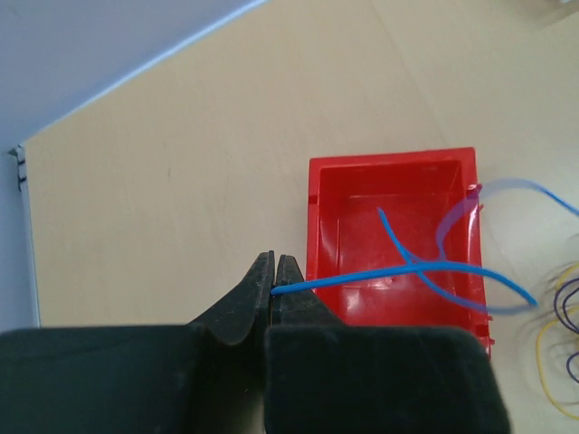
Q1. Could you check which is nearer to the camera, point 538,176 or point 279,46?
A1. Point 538,176.

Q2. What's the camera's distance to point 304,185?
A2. Around 36.2 centimetres.

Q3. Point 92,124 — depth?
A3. Around 47.7 centimetres.

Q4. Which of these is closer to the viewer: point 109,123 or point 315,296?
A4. Point 315,296.

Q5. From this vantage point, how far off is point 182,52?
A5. Around 45.4 centimetres.

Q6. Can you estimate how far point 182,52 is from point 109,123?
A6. Around 13.5 centimetres.

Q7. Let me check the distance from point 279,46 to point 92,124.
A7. Around 27.4 centimetres.

